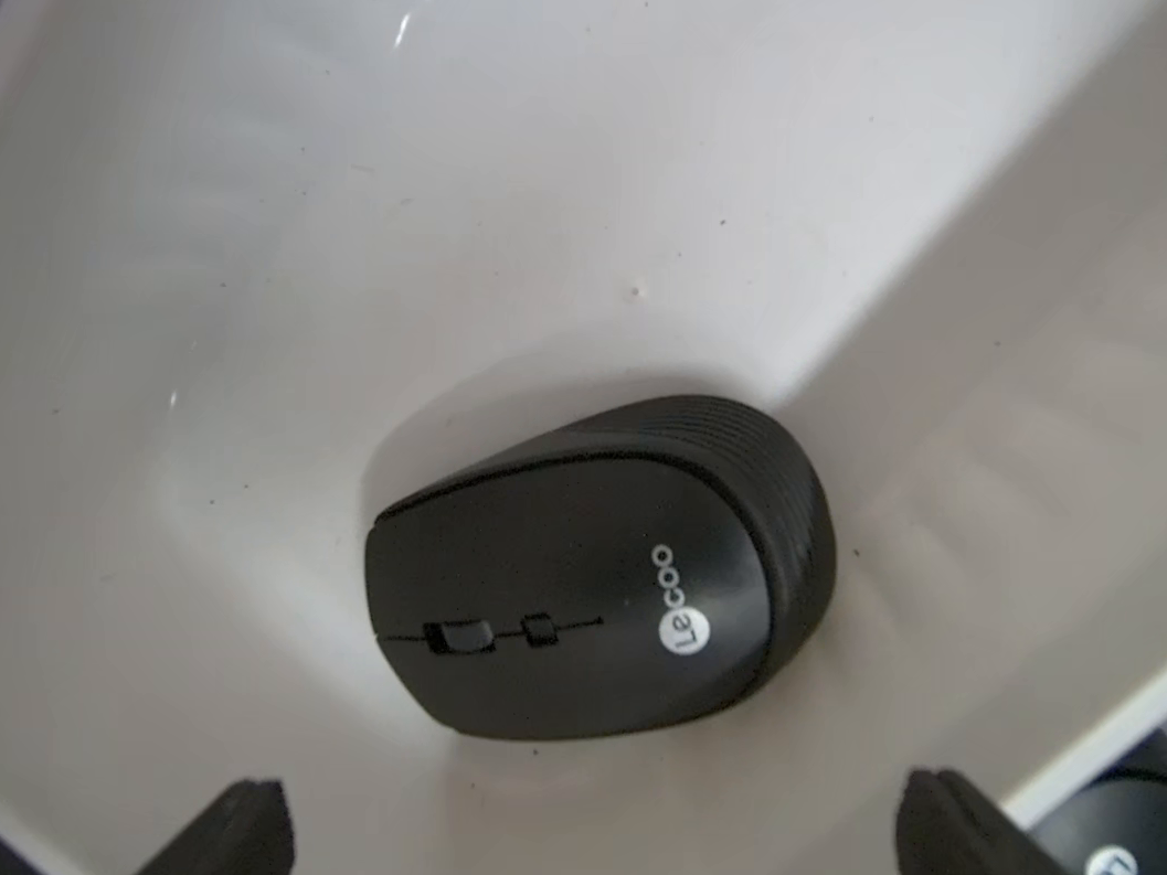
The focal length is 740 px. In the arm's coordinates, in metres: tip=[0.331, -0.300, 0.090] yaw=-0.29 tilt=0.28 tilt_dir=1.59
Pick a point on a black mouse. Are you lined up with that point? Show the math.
Black mouse: at (602, 579)
Going straight down, the gripper lands at: (615, 626)
Error right in the image ≈ -0.002 m
Error up in the image ≈ 0.008 m
Image right, in the arm's axes = (cos(yaw), sin(yaw)) = (cos(-0.29), sin(-0.29)) = (0.958, -0.286)
Image up, in the arm's axes = (-sin(yaw), cos(yaw)) = (0.286, 0.958)
Move = error right × image right + error up × image up = -0.002 × (0.958, -0.286) + 0.008 × (0.286, 0.958) = (0.000, 0.008) m
Goal = tip + move = (0.331, -0.300) + (0.000, 0.008) = (0.331, -0.292) m
Distance to move = √(0.000² + 0.008²) = 0.008 m
Lined up (within 0.02 m)? 0.008 < 0.02, so yes
